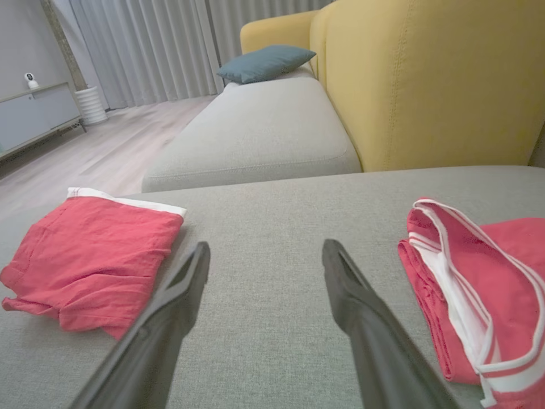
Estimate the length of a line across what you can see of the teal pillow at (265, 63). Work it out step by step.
Physical span ≈ 51.8 cm
Endpoints: (224, 78), (308, 49)
Span in the image = sqrt((308 - 224)^2 + (78 - 49)^2) = 89 px
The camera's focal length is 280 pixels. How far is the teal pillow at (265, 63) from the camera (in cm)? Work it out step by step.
Depth = focal length * physical span / span in the image = 280 * 51.8 / 89 = 163.0 cm
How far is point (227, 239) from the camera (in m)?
0.345
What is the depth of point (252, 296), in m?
0.269
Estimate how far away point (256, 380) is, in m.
0.211
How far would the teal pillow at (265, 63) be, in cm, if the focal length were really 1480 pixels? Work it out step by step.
Depth = focal length * physical span / span in the image = 1480 * 51.8 / 89 = 861.4 cm
